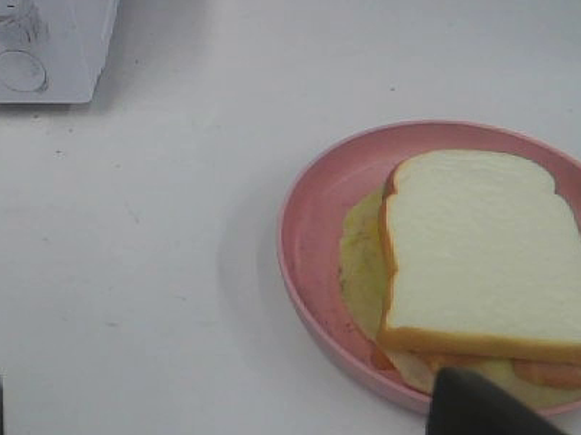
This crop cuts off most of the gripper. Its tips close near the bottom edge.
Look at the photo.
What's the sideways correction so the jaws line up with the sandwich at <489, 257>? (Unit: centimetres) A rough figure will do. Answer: Looks like 15 centimetres right.
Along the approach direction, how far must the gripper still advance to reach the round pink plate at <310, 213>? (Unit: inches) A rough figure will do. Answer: About 13 inches.
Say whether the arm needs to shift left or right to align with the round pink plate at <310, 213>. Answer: I'd say right.
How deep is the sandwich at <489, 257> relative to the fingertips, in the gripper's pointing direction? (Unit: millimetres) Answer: Roughly 247 millimetres.
